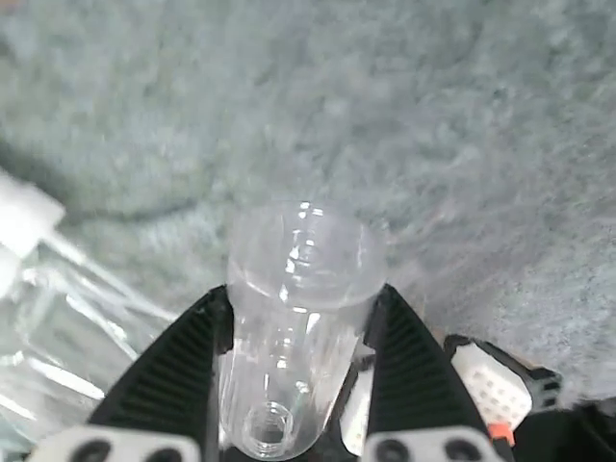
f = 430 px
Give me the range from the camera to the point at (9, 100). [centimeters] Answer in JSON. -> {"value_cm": 15.6}
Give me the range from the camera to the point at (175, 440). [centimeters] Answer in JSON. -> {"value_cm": 7.6}
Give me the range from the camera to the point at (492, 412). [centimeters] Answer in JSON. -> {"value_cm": 25.7}
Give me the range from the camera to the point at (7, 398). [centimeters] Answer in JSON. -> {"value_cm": 22.8}
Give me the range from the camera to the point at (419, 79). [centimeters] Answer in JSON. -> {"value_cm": 16.2}
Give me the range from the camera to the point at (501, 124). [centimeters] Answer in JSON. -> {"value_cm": 17.4}
